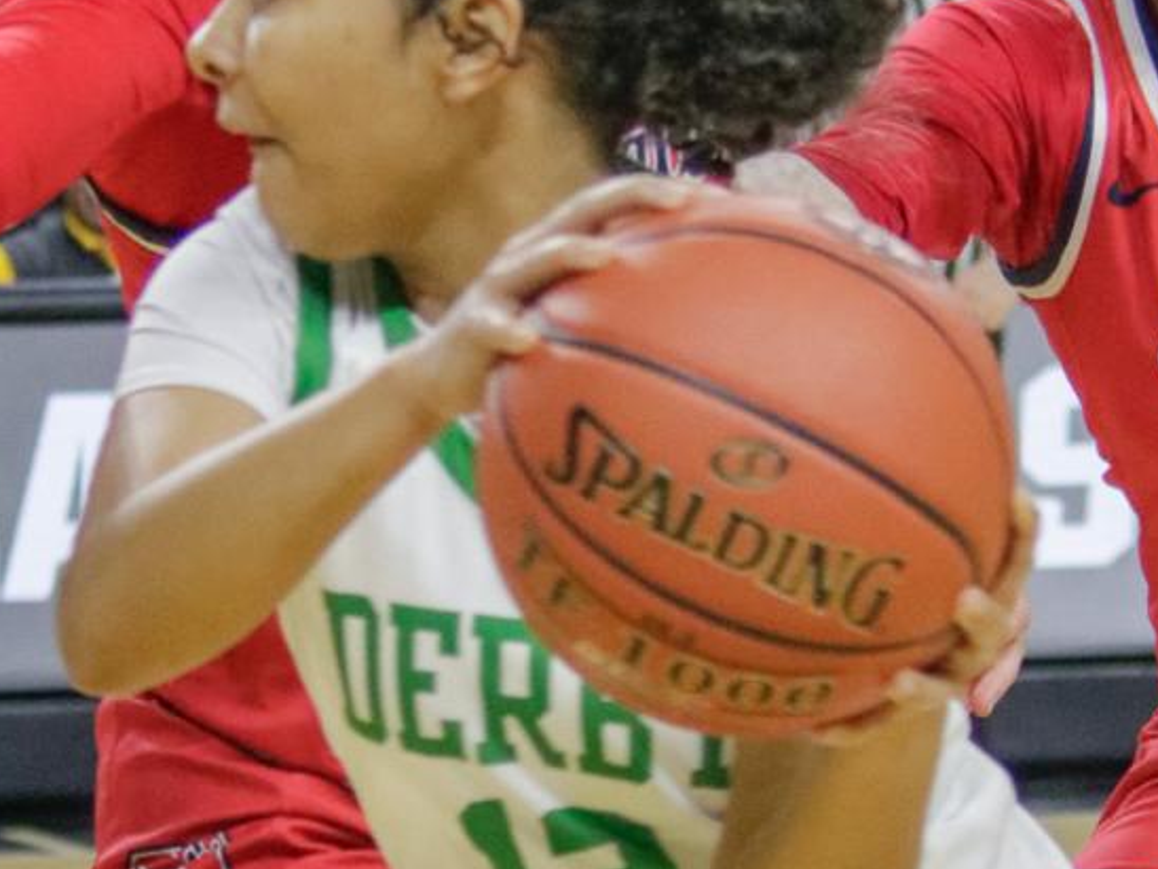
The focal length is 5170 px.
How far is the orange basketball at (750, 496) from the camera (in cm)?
249.4
